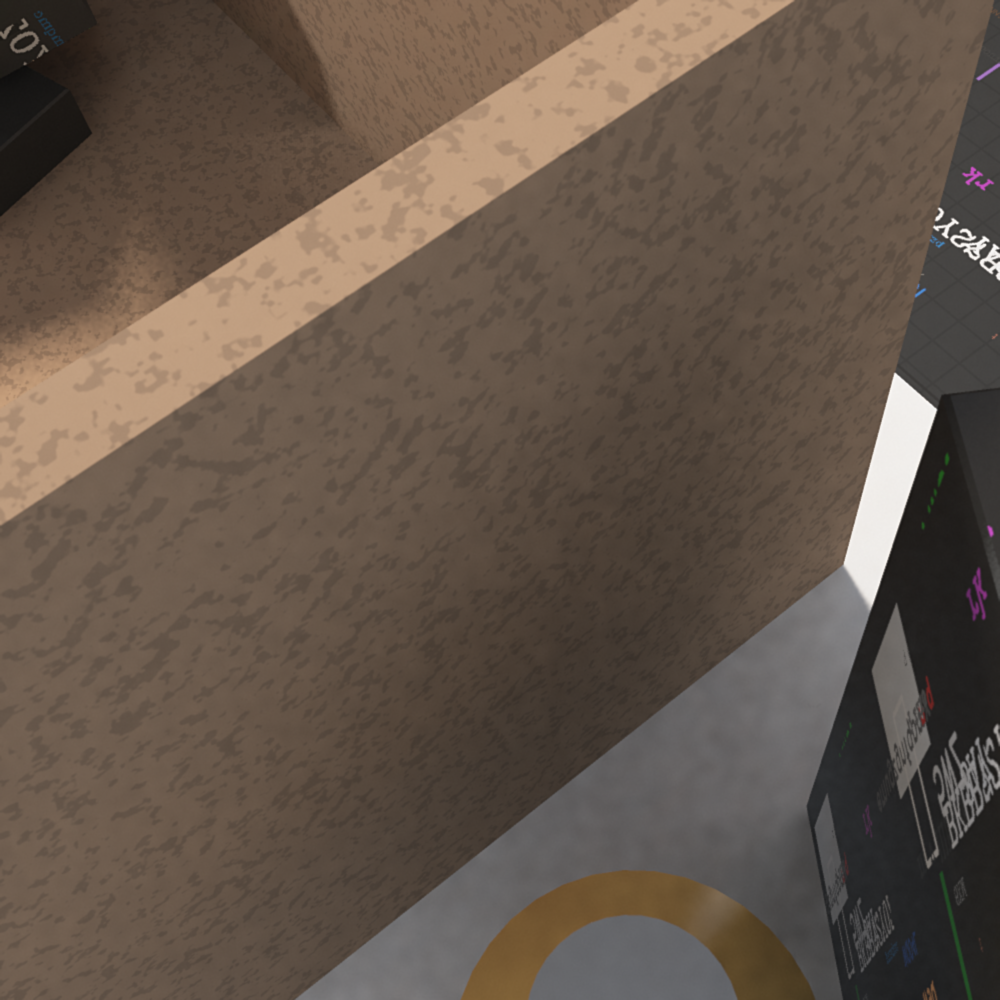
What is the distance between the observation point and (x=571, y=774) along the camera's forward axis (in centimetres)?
34.6

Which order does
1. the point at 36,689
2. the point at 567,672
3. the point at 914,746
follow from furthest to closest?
1. the point at 567,672
2. the point at 914,746
3. the point at 36,689

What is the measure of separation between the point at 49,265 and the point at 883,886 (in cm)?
33.3

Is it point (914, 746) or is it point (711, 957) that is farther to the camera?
point (914, 746)

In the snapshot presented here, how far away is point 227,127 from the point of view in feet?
1.55

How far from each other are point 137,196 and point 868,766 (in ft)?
1.06

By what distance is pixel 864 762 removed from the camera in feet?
0.84

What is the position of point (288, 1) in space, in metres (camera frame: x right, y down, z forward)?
(-0.068, -0.159, 0.431)

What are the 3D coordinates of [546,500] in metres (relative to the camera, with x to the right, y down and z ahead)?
(0.008, 0.000, 0.225)

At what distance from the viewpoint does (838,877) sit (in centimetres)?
30.2

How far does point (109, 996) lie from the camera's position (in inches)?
10.04

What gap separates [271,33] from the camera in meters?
0.47

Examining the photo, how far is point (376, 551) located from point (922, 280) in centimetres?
109.4

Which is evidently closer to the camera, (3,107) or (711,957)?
(711,957)

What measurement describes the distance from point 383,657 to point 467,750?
0.07 meters

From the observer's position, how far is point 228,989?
0.967ft

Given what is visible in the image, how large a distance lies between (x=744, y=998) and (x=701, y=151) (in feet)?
0.42

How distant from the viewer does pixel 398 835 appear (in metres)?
0.29

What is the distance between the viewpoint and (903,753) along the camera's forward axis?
0.727ft

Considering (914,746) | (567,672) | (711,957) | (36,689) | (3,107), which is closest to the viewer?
(36,689)

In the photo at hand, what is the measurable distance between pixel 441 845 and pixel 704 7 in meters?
0.21

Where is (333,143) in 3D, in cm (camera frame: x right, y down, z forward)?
(-5.7, -12.2, 46.3)

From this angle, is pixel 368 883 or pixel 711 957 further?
pixel 368 883
